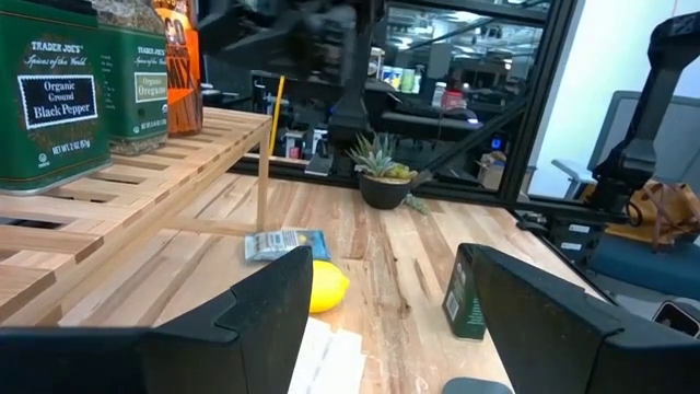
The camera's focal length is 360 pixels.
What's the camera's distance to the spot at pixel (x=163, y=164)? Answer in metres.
0.225
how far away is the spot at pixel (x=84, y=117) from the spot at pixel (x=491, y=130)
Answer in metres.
0.737
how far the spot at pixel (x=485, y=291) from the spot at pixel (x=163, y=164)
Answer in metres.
0.208
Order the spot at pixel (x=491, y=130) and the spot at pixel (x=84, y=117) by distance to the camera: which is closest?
spot at pixel (x=84, y=117)
